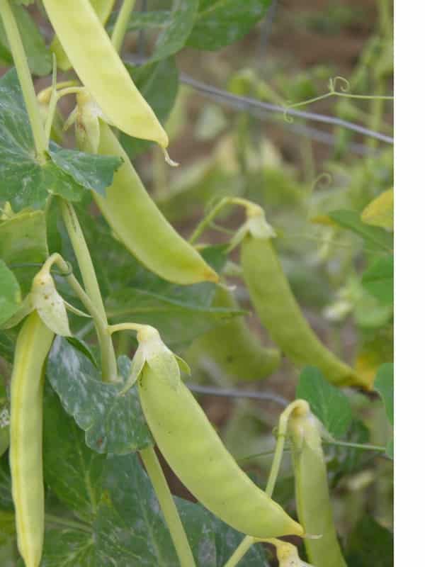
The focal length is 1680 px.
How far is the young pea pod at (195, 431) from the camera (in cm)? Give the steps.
Edge pixels: (110, 326), (266, 539)
True size ≈ 8.5 cm
Apparent size = √((266 - 110)² + (539 - 326)²) = 264 px
Depth = focal length × true size / apparent size = 1680 × 8.5 / 264 = 54.1 cm
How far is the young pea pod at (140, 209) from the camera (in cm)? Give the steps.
Edge pixels: (100, 124), (215, 282)
True size ≈ 7.0 cm
Apparent size = √((215 - 100)² + (282 - 124)²) = 195 px
Depth = focal length × true size / apparent size = 1680 × 7.0 / 195 = 60.3 cm
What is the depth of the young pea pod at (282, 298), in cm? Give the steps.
Edge pixels: (245, 202), (359, 389)
True size ≈ 9.2 cm
Apparent size = √((359 - 245)² + (389 - 202)²) = 219 px
Depth = focal length × true size / apparent size = 1680 × 9.2 / 219 = 70.6 cm
